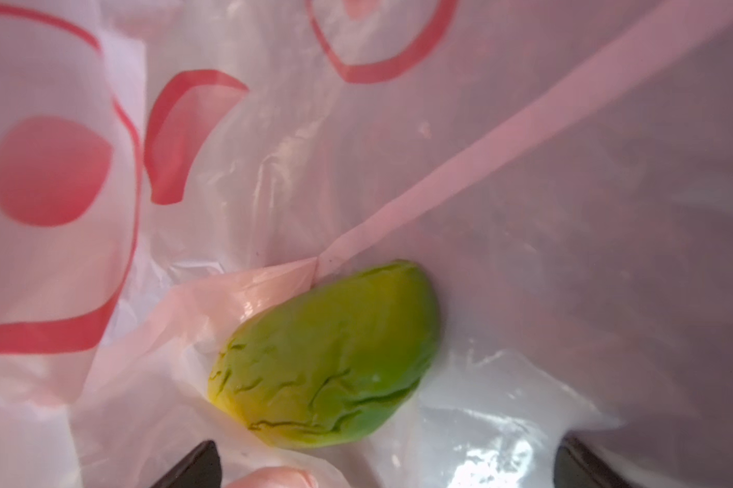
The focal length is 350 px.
<question>Does the plastic bag at pixel x=602, y=134 lie to the right of the gripper in the frame? True or false?</question>
<answer>true</answer>
<question>If the yellow-green fruit at pixel x=319, y=367 stays put, which way does the plastic bag at pixel x=602, y=134 go to reach it, right or left?</question>
<answer>left</answer>
<question>In this photo, which way must the yellow-green fruit at pixel x=319, y=367 travel vertically to reach the plastic bag at pixel x=602, y=134: up or down?</question>
<answer>up</answer>
